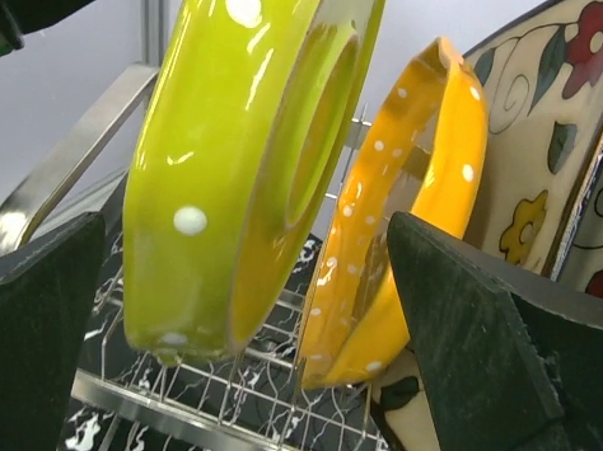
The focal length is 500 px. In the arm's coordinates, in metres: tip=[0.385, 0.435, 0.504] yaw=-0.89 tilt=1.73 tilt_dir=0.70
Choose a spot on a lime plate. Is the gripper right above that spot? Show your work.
Lime plate: at (233, 130)
Where the gripper would land: (244, 225)
Gap right in the image ≈ -0.008 m
Gap up in the image ≈ -0.016 m, after correcting for the viewing angle (in raw pixels, the point is above the landing spot)
Image right, in the arm's axes = (cos(yaw), sin(yaw)) = (cos(-0.89), sin(-0.89)) = (0.629, -0.777)
Image up, in the arm's axes = (-sin(yaw), cos(yaw)) = (0.777, 0.629)
Move = gap right × image right + gap up × image up = -0.008 × (0.629, -0.777) + (-0.016) × (0.777, 0.629) = (-0.017, -0.004) m
Target = tip + move = (0.385, 0.435) + (-0.017, -0.004) = (0.368, 0.431) m
Distance to move = √((-0.017)² + (-0.004)²) = 0.017 m
Lined up (within 0.02 m)? 0.017 < 0.02, so yes
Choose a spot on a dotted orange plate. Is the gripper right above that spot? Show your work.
Dotted orange plate: at (454, 167)
Where the gripper would land: (244, 225)
Gap right in the image ≈ 0.079 m
Gap up in the image ≈ 0.039 m
Image right, in the arm's axes = (cos(yaw), sin(yaw)) = (cos(-0.89), sin(-0.89)) = (0.629, -0.777)
Image up, in the arm's axes = (-sin(yaw), cos(yaw)) = (0.777, 0.629)
Move = gap right × image right + gap up × image up = 0.079 × (0.629, -0.777) + 0.039 × (0.777, 0.629) = (0.080, -0.037) m
Target = tip + move = (0.385, 0.435) + (0.080, -0.037) = (0.465, 0.398) m
Distance to move = √(0.080² + (-0.037)²) = 0.088 m
Lined up (within 0.02 m)? 0.088 ≥ 0.02, so no
